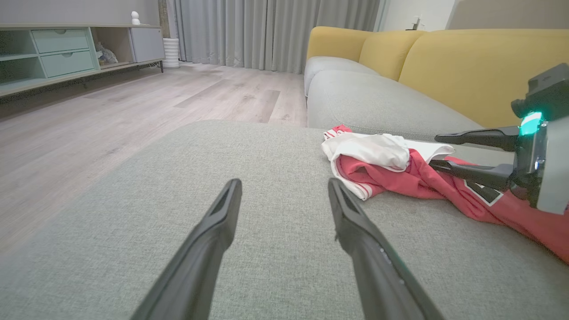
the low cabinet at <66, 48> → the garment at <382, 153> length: 215.2 centimetres
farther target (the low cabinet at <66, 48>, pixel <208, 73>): pixel <208, 73>
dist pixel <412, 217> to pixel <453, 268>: 5.9 centimetres
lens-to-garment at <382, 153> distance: 24.4 centimetres
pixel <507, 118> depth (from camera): 67.5 centimetres
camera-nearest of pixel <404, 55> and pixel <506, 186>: pixel <506, 186>
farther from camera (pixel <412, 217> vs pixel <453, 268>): pixel <412, 217>
